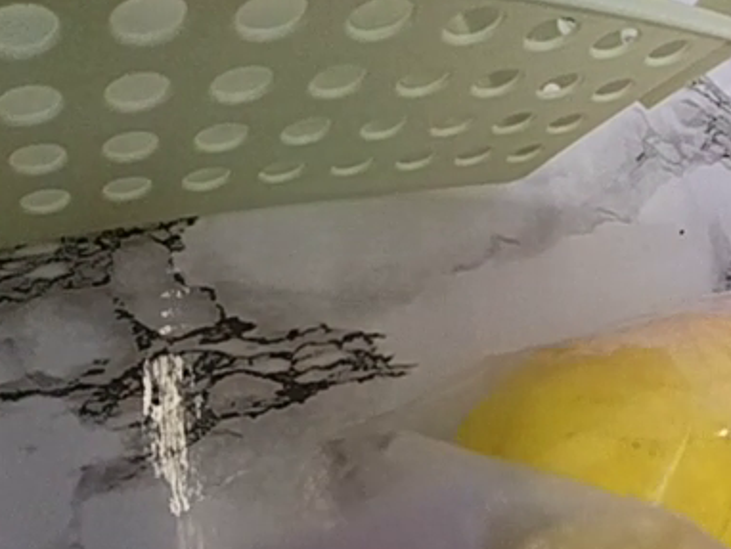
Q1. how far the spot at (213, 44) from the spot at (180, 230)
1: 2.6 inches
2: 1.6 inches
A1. 1: 2.6 inches

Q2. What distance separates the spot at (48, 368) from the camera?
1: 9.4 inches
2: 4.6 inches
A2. 2: 4.6 inches

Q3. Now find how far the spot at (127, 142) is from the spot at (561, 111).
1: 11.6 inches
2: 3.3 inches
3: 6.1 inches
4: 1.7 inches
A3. 2: 3.3 inches

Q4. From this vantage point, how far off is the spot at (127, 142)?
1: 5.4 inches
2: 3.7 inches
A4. 2: 3.7 inches

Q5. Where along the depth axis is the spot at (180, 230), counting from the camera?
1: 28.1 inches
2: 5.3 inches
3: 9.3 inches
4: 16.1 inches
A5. 2: 5.3 inches

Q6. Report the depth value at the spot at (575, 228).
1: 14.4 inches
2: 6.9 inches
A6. 2: 6.9 inches

